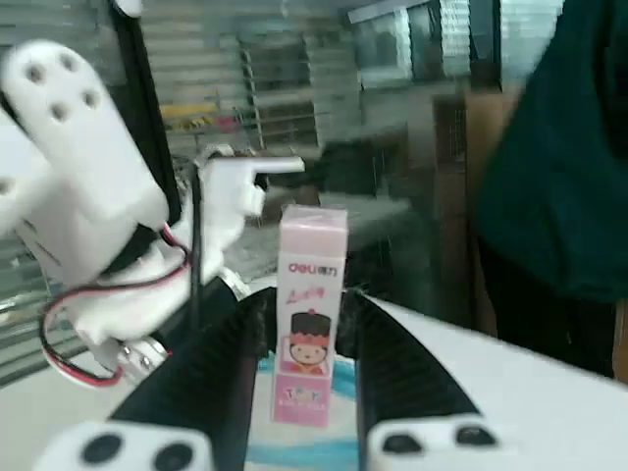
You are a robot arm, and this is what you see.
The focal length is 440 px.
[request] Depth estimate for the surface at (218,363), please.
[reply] The surface at (218,363) sits about 9.9 cm away.
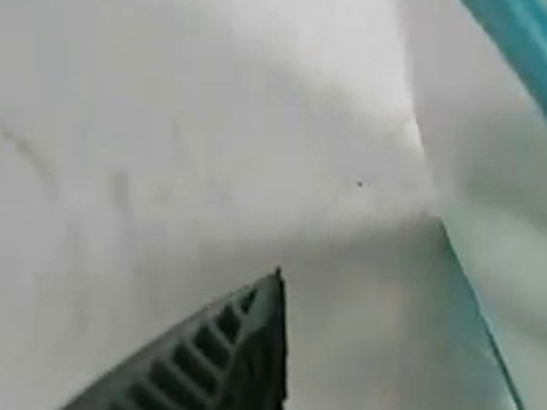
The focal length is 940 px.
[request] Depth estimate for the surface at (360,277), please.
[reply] The surface at (360,277) sits about 32.1 cm away.
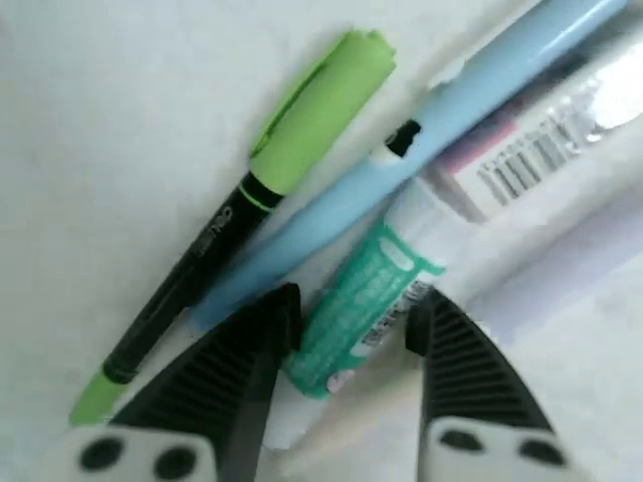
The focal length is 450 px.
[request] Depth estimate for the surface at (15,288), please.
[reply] The surface at (15,288) sits about 13.8 cm away.
